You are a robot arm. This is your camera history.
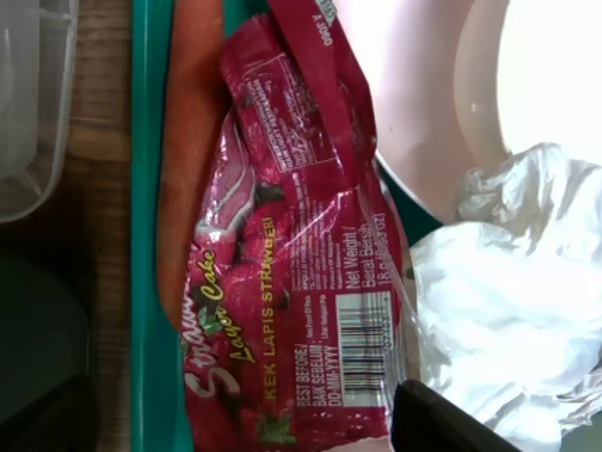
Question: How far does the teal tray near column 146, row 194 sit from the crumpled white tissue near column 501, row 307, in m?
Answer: 0.115

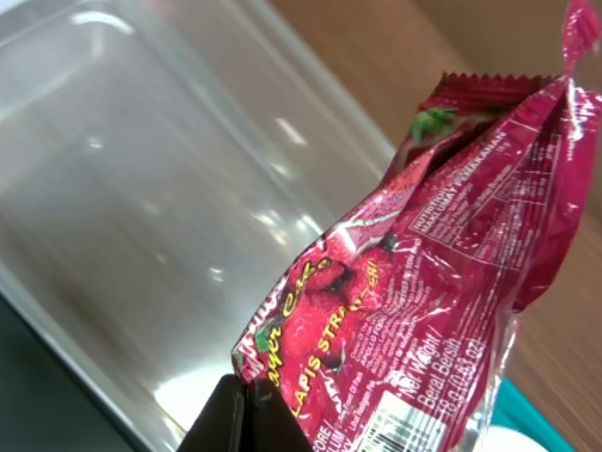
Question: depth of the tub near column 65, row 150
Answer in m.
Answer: 0.281

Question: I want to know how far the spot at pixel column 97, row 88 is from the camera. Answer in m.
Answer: 0.299

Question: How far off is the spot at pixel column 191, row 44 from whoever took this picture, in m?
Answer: 0.330

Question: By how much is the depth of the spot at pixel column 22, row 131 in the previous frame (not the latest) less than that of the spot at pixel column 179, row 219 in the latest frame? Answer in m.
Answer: 0.152

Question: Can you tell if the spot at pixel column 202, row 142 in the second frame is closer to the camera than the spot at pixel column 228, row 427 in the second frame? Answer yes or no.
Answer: no

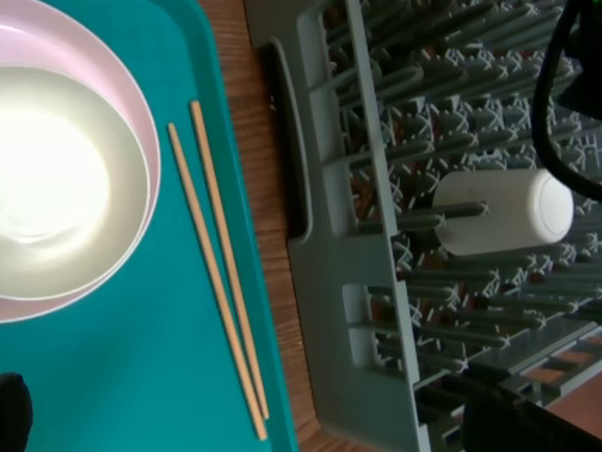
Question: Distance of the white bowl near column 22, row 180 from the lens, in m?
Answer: 0.249

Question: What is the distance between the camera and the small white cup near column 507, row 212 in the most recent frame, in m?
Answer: 0.366

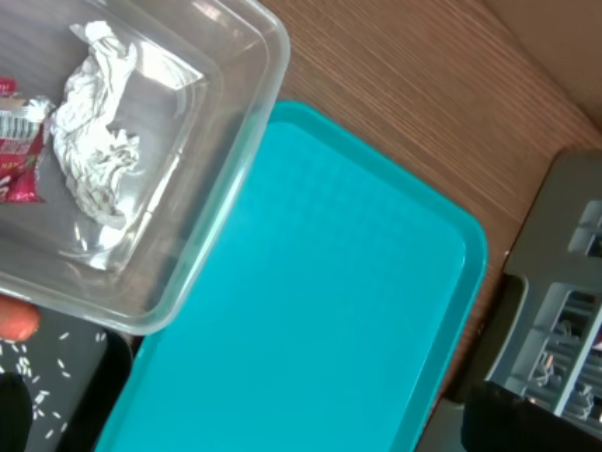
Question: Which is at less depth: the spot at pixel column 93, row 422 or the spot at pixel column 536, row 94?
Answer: spot at pixel column 93, row 422

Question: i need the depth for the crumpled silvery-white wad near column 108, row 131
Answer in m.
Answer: 0.278

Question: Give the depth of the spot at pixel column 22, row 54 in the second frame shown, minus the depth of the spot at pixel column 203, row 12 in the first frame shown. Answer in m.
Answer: 0.142

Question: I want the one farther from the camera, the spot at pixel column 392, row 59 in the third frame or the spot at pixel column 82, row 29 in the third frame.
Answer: spot at pixel column 392, row 59 in the third frame

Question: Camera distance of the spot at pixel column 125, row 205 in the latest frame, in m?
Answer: 0.306

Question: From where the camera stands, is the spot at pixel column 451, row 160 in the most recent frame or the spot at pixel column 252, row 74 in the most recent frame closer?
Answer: spot at pixel column 252, row 74 in the most recent frame

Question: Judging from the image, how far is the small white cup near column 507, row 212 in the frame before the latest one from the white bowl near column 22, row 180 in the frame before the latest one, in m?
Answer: 0.339

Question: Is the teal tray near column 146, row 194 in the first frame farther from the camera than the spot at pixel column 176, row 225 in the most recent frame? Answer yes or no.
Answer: no

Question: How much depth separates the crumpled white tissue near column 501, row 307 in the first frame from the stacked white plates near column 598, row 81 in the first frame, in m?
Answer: 0.044

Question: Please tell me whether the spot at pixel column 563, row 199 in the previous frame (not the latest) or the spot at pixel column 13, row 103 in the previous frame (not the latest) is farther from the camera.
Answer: spot at pixel column 563, row 199 in the previous frame (not the latest)

